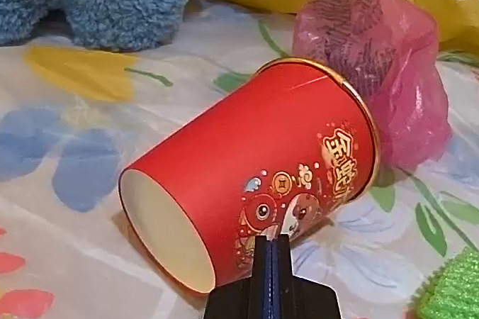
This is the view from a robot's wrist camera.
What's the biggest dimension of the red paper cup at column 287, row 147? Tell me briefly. Around 9.7 cm long.
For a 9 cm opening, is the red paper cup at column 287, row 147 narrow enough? Yes.
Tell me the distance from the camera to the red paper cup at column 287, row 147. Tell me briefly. 14.6 cm.
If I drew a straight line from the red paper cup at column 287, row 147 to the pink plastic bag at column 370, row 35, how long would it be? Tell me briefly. Around 9.1 cm.
